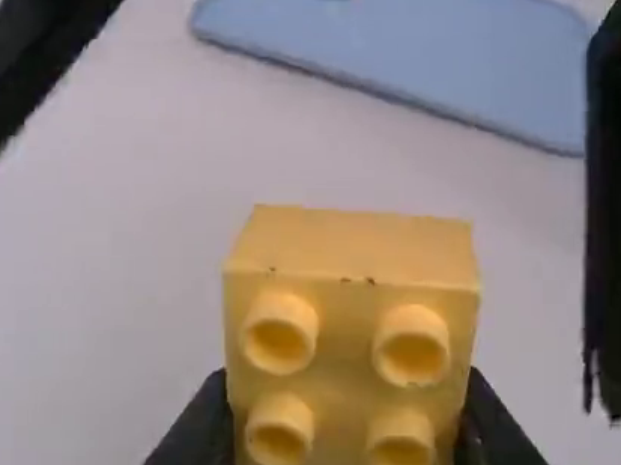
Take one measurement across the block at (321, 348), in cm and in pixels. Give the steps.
Physical size: about 3.3 cm
Edges: (224, 341), (470, 361)
Size in the image = sqrt((470 - 224)^2 + (361 - 341)^2) = 247 px
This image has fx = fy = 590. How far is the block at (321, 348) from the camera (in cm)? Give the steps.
Depth = focal length * physical size / size in the image = 590 * 3.3 / 247 = 7.9 cm
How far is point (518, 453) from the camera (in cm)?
6.6
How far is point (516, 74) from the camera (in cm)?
54.8
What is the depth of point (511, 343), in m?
0.366
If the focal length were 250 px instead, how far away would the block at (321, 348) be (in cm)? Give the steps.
Depth = focal length * physical size / size in the image = 250 * 3.3 / 247 = 3.3 cm
